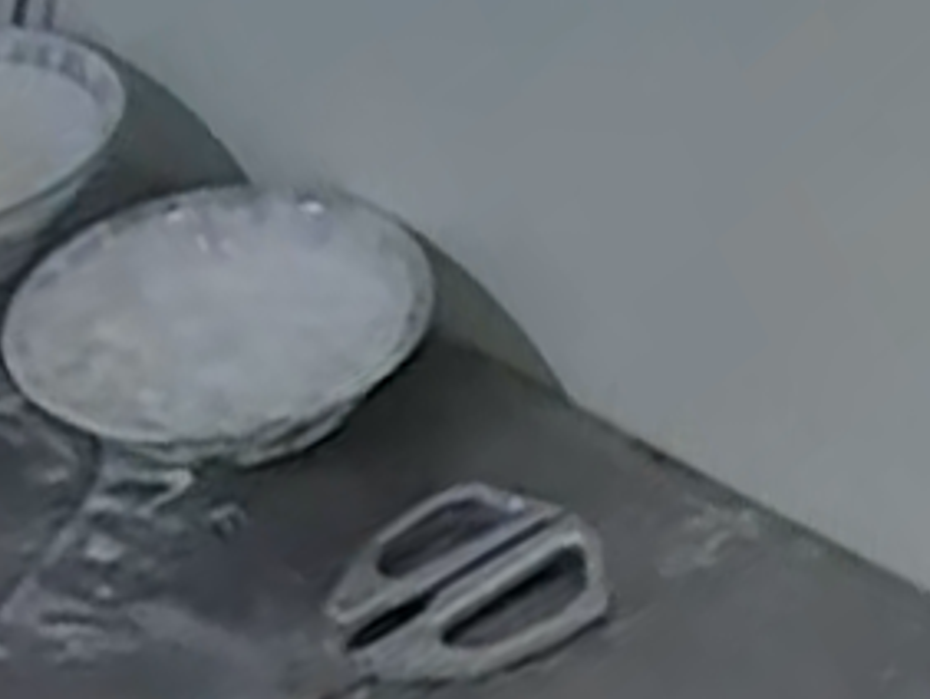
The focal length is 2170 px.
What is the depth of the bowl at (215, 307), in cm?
94.5
